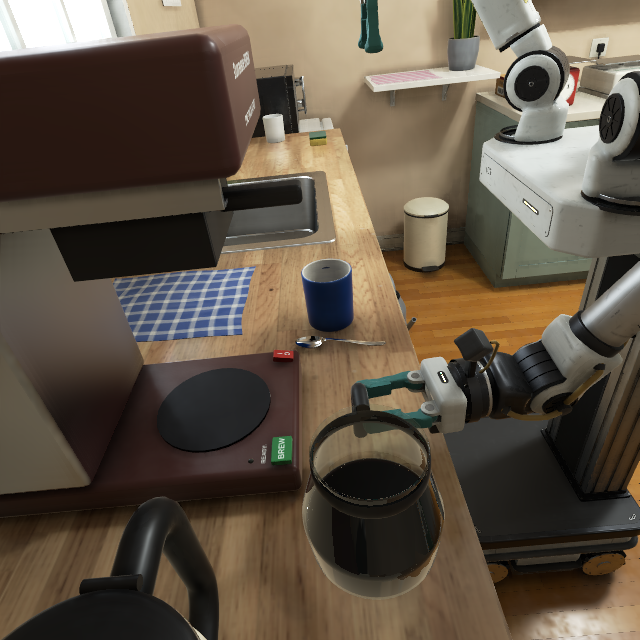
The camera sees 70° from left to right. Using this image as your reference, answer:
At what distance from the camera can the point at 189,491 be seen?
490mm

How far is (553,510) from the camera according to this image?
1.149 meters

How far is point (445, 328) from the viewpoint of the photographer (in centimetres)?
221.8

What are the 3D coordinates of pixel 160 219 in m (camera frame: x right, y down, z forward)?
(-0.127, -0.080, 0.362)

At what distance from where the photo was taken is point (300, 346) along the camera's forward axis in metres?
0.701

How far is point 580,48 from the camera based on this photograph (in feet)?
7.744

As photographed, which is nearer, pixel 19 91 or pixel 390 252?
pixel 19 91

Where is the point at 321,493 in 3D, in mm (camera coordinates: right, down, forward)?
(1, 139, 364)

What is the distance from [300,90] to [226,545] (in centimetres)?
244.0

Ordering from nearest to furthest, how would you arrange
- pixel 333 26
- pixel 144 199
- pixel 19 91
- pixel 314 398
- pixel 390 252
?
1. pixel 19 91
2. pixel 144 199
3. pixel 314 398
4. pixel 333 26
5. pixel 390 252

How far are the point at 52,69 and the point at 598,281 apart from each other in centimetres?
107.2

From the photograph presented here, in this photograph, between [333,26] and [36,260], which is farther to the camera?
[333,26]

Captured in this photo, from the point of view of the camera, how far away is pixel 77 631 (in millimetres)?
199

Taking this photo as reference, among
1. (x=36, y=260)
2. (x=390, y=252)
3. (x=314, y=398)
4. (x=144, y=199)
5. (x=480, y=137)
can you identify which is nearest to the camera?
(x=144, y=199)

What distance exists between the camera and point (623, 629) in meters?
1.135

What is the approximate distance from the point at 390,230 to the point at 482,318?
0.920 metres

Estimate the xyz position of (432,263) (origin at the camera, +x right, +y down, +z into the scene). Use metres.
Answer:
(0.654, -0.329, 2.649)

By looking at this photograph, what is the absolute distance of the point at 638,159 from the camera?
59.2cm

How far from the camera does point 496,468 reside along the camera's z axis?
49.79 inches

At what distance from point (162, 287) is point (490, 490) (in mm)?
975

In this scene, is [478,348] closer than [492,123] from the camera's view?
Yes

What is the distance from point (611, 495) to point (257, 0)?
247.1cm

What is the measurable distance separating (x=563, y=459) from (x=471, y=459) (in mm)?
241
